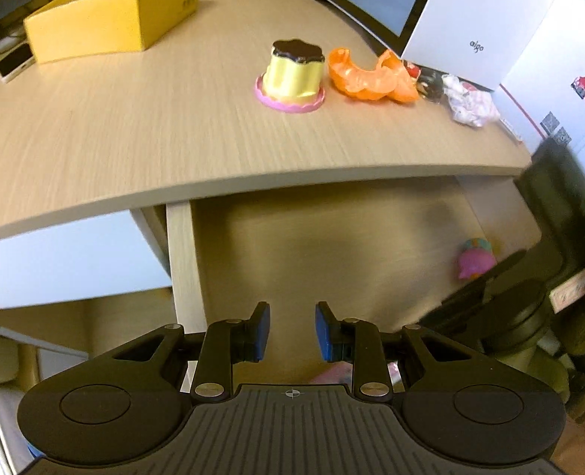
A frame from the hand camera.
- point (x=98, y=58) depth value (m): 0.201
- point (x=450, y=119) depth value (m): 0.247
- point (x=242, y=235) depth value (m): 0.275
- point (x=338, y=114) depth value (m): 0.204
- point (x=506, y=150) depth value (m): 0.257
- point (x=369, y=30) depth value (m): 0.285
